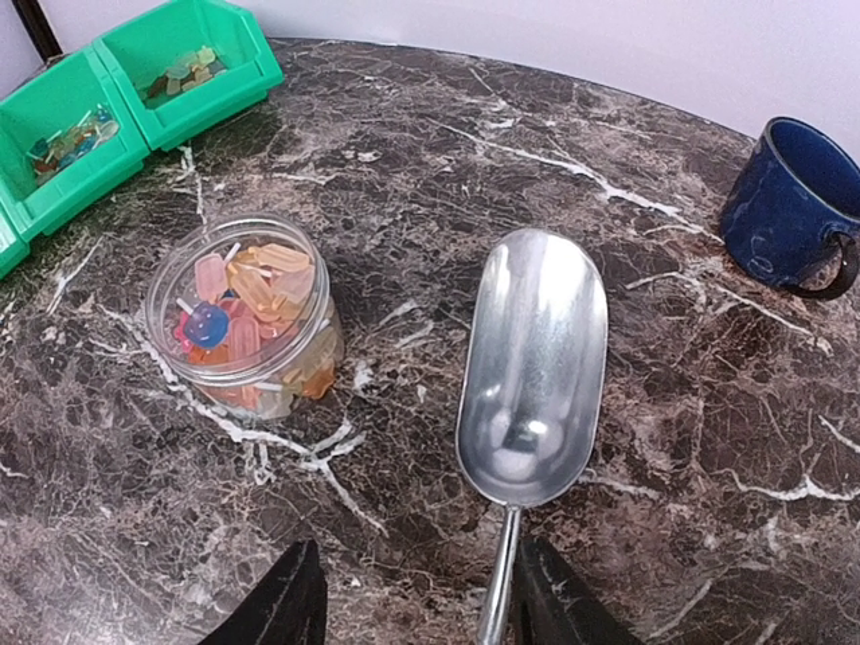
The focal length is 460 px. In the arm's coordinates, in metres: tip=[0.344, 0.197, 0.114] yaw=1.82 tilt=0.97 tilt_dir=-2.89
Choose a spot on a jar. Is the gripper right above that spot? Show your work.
Jar: pixel (210, 308)
Where the gripper would land: (420, 562)
Error right in the image: about -0.093 m
Error up in the image: about 0.100 m
Image right, in the arm's axes = (cos(yaw), sin(yaw)) = (cos(1.82), sin(1.82)) = (-0.247, 0.969)
Image up, in the arm's axes = (-sin(yaw), cos(yaw)) = (-0.969, -0.247)
Move = error right * image right + error up * image up = -0.093 * (-0.247, 0.969) + 0.100 * (-0.969, -0.247) = (-0.074, -0.115) m
Goal = tip + move = (0.344, 0.197) + (-0.074, -0.115) = (0.270, 0.082) m
Length of the move = sqrt((-0.074)^2 + (-0.115)^2) = 0.137 m
Lined up (within 0.02 m)? 0.137 >= 0.02, so no
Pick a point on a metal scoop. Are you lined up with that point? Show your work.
Metal scoop: pixel (530, 403)
Where the gripper would land: (420, 562)
Error right in the image: about 0.044 m
Error up in the image: about 0.060 m
Image right, in the arm's axes = (cos(yaw), sin(yaw)) = (cos(1.82), sin(1.82)) = (-0.247, 0.969)
Image up, in the arm's axes = (-sin(yaw), cos(yaw)) = (-0.969, -0.247)
Move = error right * image right + error up * image up = 0.044 * (-0.247, 0.969) + 0.060 * (-0.969, -0.247) = (-0.069, 0.028) m
Goal = tip + move = (0.344, 0.197) + (-0.069, 0.028) = (0.275, 0.225) m
Length of the move = sqrt((-0.069)^2 + 0.028^2) = 0.074 m
Lined up (within 0.02 m)? 0.074 >= 0.02, so no
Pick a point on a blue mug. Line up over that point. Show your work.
Blue mug: pixel (789, 215)
Where the gripper would land: (420, 562)
Error right in the image: about 0.215 m
Error up in the image: about 0.153 m
Image right, in the arm's axes = (cos(yaw), sin(yaw)) = (cos(1.82), sin(1.82)) = (-0.247, 0.969)
Image up, in the arm's axes = (-sin(yaw), cos(yaw)) = (-0.969, -0.247)
Move = error right * image right + error up * image up = 0.215 * (-0.247, 0.969) + 0.153 * (-0.969, -0.247) = (-0.201, 0.171) m
Goal = tip + move = (0.344, 0.197) + (-0.201, 0.171) = (0.143, 0.368) m
Length of the move = sqrt((-0.201)^2 + 0.171^2) = 0.264 m
Lined up before moving (within 0.02 m)? 0.264 >= 0.02, so no
